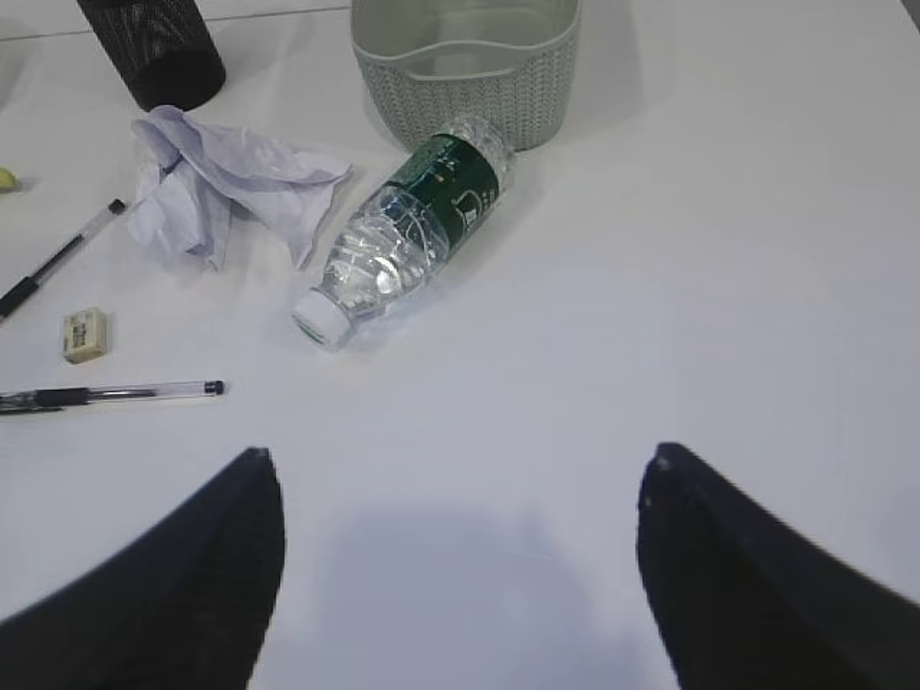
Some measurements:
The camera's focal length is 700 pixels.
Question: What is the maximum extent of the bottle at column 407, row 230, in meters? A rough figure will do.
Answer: 0.18 meters

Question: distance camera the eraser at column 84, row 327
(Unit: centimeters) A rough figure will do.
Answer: 45 centimeters

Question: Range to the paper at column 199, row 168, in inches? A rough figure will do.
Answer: 18 inches

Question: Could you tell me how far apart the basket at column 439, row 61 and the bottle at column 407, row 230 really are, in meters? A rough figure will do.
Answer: 0.12 meters

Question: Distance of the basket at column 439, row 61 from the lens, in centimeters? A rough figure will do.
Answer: 45 centimeters

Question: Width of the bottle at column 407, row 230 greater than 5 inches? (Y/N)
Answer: N

